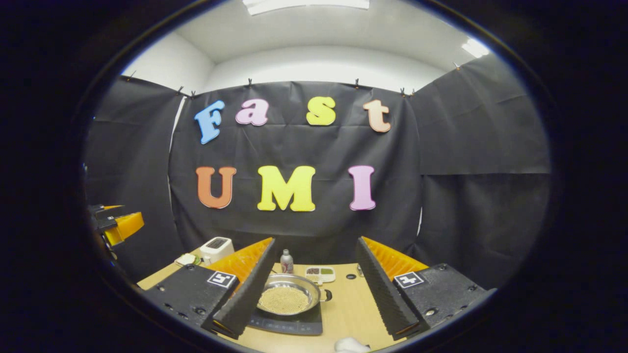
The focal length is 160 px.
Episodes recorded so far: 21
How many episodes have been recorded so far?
21 episodes
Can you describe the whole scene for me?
A gripper with black and orange fingers reaches over a light wooden table holding a shiny pan of pale food on a dark cooking plate, with a bottle, a sectioned tray and a white appliance nearby. Behind the table, black curtains carry big colourful letters spelling "Fast UMI". A white wall and ceiling lights are visible above.
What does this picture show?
A fisheye view past two black and orange gripper fingers shows a wooden table with a metal pan of pale food on it, in front of black curtains with colourful letters.
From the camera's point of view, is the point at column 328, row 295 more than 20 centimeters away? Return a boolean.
true
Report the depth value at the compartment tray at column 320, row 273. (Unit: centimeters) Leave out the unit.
68.7
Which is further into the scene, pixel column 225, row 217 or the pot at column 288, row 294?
pixel column 225, row 217
